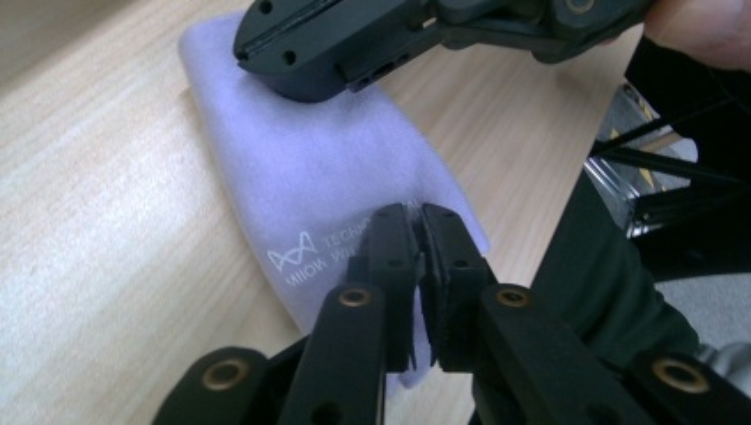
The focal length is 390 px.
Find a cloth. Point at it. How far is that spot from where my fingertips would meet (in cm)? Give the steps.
Where the fingertips would meet: at (408, 238), depth ≈ 11.4 cm
Cloth: at (321, 162), depth ≈ 8.7 cm
Ahead = object depth - fingertip depth = 8.7 - 11.4 = -2.7 cm
Right of the fingertips ≈ -2.2 cm
Down from the fingertips ≈ -1.9 cm
Straight-line distance = √(ahead² + right² + down²) = √((-2.7)² + (-2.2)² + (-1.9)²) = 4.0 cm
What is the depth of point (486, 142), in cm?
15.6
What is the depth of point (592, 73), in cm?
19.5
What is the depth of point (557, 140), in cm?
17.4
